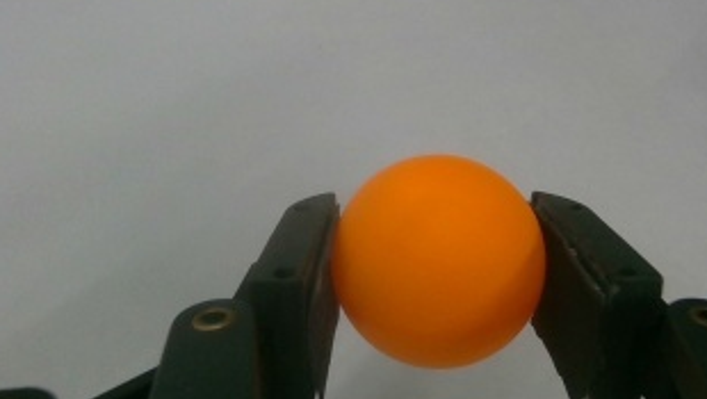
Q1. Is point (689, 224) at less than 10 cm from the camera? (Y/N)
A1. N

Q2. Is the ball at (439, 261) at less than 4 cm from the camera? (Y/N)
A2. N

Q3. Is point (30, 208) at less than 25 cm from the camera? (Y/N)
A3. Y

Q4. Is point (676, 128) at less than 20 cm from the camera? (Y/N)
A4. N

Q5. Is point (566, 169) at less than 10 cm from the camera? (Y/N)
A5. N

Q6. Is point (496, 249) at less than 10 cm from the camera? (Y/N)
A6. Y

